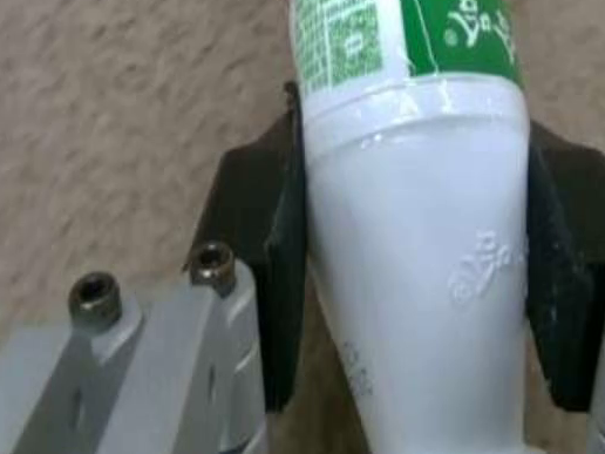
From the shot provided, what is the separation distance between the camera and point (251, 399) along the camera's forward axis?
0.307ft

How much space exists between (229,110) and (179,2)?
2.9 centimetres

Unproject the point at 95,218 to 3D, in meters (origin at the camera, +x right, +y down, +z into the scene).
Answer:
(-0.048, -0.002, 0.139)

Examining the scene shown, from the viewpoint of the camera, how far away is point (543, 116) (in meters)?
0.161

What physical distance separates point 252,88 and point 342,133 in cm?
5.2

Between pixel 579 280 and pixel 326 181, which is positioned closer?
pixel 579 280

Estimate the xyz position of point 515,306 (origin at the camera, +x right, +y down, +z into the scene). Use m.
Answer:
(0.040, 0.011, 0.105)

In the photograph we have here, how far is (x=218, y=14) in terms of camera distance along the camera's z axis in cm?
15.8

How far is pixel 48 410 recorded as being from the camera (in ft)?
0.252

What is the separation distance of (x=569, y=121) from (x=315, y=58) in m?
0.090

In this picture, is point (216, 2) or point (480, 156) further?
point (216, 2)

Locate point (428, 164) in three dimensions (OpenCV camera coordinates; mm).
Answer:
(23, -8, 102)

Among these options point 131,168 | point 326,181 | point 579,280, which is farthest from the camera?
point 131,168

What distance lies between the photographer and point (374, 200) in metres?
0.104

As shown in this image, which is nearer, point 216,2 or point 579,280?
point 579,280

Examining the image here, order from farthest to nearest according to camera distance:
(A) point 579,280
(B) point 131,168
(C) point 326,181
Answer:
(B) point 131,168 > (C) point 326,181 > (A) point 579,280

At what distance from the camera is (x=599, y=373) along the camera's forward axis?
0.090 metres

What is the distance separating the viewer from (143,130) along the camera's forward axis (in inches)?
5.76

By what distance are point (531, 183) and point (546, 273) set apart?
0.014m

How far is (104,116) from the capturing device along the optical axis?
0.146m

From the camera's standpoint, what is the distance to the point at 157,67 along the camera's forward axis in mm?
152

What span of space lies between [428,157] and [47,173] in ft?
0.299

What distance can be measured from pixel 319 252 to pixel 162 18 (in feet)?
0.244
